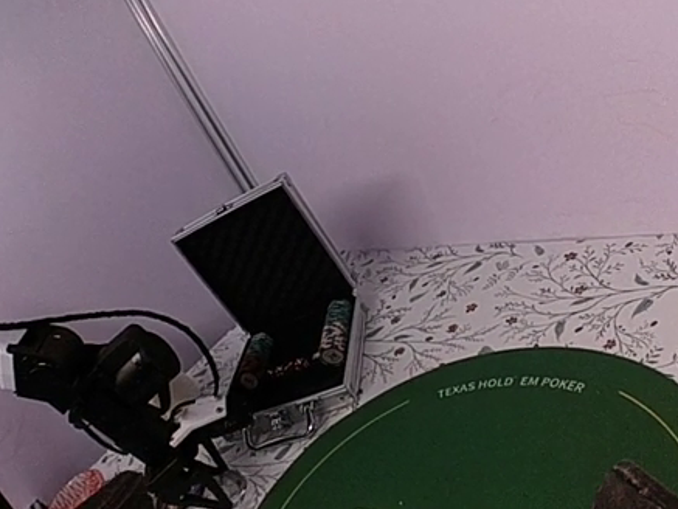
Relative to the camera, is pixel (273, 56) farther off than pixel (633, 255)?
Yes.

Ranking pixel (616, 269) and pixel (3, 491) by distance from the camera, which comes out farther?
Pixel (3, 491).

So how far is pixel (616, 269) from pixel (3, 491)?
Approx. 103.6 centimeters.

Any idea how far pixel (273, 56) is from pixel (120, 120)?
Approx. 33.7 centimeters.

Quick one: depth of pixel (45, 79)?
Approx. 83.1 centimeters.

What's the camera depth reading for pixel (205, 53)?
Approx. 91.4 centimeters.

